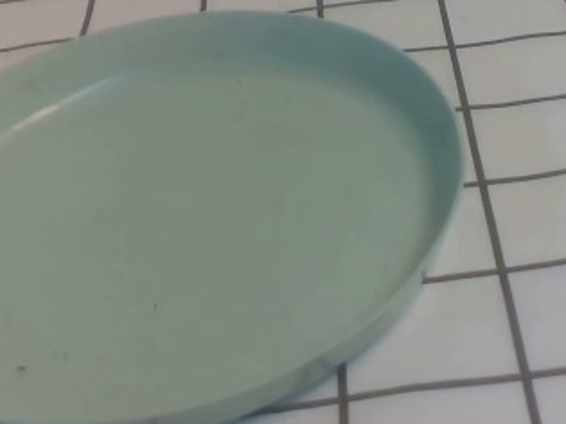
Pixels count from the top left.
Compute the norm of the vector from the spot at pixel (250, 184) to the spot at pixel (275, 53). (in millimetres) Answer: Approximately 69 millimetres.
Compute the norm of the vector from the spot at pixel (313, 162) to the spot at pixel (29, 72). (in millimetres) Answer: Approximately 116 millimetres.
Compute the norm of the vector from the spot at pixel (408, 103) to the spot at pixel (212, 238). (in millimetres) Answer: Approximately 82 millimetres.
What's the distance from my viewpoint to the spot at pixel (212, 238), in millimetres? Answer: I'd say 344 millimetres.
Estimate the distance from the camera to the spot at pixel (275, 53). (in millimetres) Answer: It's roughly 408 millimetres from the lens.
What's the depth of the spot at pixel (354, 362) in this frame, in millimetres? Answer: It's about 296 millimetres away.
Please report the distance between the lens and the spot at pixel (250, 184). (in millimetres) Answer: It's about 361 millimetres away.
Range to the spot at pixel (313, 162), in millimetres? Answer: About 362 millimetres from the camera.
